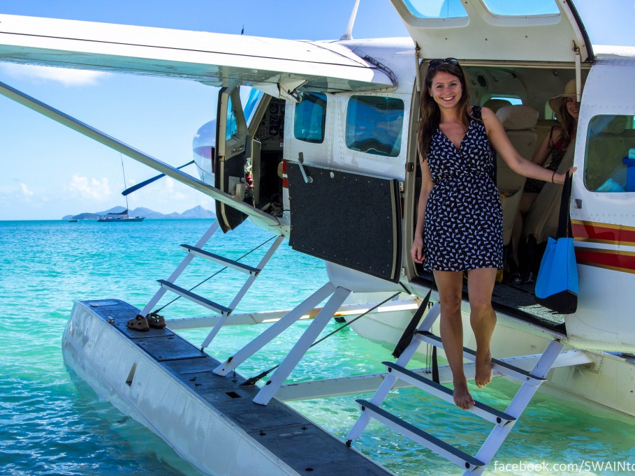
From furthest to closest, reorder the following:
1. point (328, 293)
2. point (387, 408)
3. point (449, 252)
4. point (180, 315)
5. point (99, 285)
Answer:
point (99, 285), point (180, 315), point (387, 408), point (328, 293), point (449, 252)

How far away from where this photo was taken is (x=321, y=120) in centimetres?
527

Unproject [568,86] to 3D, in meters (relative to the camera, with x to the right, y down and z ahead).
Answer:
(1.65, -0.99, 4.55)

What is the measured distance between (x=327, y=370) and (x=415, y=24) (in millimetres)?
5333

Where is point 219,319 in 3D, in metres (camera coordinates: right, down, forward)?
(-1.06, 0.87, 7.52)

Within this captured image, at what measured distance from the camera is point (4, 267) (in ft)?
74.6

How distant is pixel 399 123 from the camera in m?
4.61

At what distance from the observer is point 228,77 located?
4880 mm

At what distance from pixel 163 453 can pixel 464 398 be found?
2.86 metres

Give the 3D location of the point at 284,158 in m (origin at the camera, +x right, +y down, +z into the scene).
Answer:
(-0.27, -0.64, 5.66)

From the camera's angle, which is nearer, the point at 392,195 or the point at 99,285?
the point at 392,195

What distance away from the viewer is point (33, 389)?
311 inches

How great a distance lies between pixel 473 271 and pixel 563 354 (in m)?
3.37

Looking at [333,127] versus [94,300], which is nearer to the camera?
[333,127]

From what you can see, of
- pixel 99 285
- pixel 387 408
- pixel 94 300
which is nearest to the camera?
pixel 387 408

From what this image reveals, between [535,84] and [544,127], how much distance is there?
27.0 inches

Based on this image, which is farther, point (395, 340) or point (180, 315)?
point (180, 315)

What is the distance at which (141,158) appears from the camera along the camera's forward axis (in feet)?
16.5

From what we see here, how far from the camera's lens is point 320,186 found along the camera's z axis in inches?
199

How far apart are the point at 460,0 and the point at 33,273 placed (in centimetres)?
1916

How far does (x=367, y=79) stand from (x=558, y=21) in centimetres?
128

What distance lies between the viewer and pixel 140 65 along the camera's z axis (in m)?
4.37

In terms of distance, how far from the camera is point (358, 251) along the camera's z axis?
484 cm
